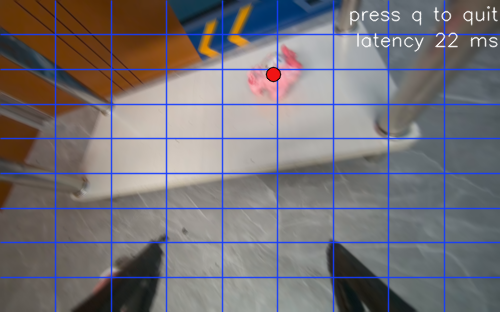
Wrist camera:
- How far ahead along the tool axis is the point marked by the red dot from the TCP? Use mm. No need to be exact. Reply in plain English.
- The remaining forward travel before the fingers are even with the point marked by the red dot is 166 millimetres.
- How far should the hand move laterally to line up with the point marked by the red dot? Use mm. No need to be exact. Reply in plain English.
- The sideways correction needed to align the end effector with the point marked by the red dot is 38 millimetres right.
